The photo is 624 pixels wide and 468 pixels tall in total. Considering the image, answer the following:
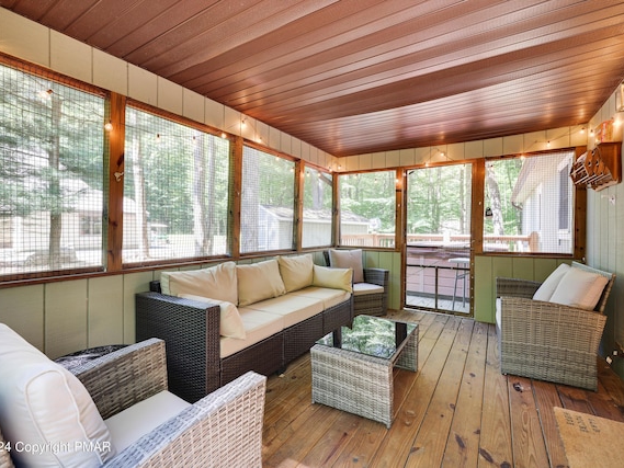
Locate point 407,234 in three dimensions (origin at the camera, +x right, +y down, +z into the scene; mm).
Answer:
(1461, 0, 4456)

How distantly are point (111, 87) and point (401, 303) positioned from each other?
13.6 ft

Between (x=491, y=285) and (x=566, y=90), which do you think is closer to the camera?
(x=566, y=90)

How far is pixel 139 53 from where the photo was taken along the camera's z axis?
2.16m

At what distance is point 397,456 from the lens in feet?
5.14

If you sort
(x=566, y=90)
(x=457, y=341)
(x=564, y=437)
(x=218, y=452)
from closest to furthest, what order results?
(x=218, y=452)
(x=564, y=437)
(x=566, y=90)
(x=457, y=341)

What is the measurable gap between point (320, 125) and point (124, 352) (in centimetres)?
300

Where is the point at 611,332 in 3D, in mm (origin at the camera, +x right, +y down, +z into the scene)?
(2624, 863, 2498)

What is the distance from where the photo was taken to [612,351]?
244 cm

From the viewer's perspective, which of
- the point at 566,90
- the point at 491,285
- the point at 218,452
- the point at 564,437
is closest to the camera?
the point at 218,452

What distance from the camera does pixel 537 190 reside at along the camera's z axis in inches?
141

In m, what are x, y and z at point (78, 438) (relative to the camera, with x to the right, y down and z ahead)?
(-0.61, 0.53, 0.80)

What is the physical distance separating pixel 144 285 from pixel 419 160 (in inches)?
148

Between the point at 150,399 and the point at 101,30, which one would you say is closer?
the point at 150,399

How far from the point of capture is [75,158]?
204cm

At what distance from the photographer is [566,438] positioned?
1657mm

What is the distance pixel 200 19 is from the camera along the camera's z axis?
70.3 inches

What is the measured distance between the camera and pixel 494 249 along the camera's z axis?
12.4 feet

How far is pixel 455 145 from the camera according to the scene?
402 centimetres

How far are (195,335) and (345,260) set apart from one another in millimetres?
2674

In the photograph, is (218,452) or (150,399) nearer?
(218,452)

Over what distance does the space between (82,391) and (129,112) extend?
212 cm

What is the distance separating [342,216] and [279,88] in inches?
105
